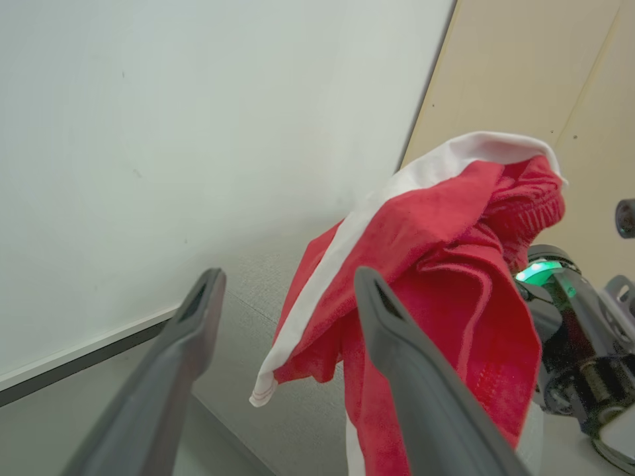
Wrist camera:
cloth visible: Yes.
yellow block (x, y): Not in view.
